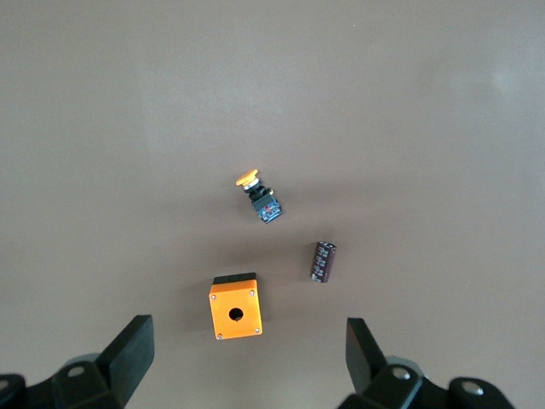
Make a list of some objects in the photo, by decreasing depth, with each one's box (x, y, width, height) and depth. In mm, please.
black cylindrical capacitor: [311, 241, 25, 42]; 525 mm
yellow push button switch: [209, 273, 53, 67]; 492 mm

